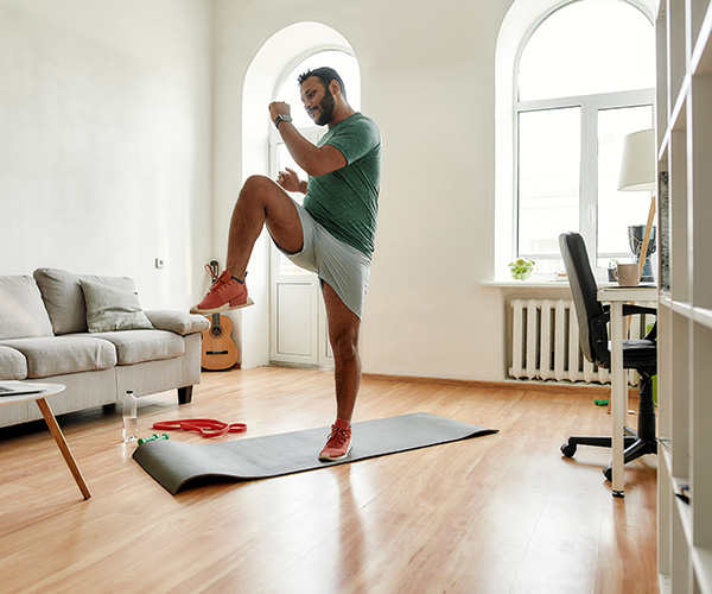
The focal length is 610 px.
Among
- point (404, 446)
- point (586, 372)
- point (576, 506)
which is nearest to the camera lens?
point (576, 506)

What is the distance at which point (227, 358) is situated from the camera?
5.10 metres

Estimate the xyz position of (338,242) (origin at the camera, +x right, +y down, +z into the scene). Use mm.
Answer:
(-66, -208, 2344)

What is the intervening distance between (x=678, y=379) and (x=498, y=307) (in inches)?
131

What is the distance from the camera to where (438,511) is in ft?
6.18

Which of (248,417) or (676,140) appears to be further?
(248,417)

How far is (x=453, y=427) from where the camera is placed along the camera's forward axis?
3002 millimetres

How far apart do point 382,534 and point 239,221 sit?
3.56 ft

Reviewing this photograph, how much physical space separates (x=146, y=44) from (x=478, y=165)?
2684 millimetres

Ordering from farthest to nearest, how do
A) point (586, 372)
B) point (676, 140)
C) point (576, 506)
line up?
point (586, 372) → point (576, 506) → point (676, 140)

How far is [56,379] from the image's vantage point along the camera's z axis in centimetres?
286

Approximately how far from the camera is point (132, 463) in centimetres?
241

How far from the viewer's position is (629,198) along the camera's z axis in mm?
4336

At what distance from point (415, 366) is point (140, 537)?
311 centimetres

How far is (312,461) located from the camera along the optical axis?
2.39 meters

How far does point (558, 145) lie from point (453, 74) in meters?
0.95

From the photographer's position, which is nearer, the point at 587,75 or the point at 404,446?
the point at 404,446

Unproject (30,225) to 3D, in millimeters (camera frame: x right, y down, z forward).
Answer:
(-2001, -441, 3746)

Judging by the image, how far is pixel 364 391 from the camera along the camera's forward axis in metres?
4.16

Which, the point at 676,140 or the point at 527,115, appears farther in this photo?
the point at 527,115

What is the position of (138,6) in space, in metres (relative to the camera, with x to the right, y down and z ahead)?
(-1.64, -2.18, 4.58)

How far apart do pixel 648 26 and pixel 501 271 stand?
1970mm

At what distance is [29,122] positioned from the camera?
3.75 metres
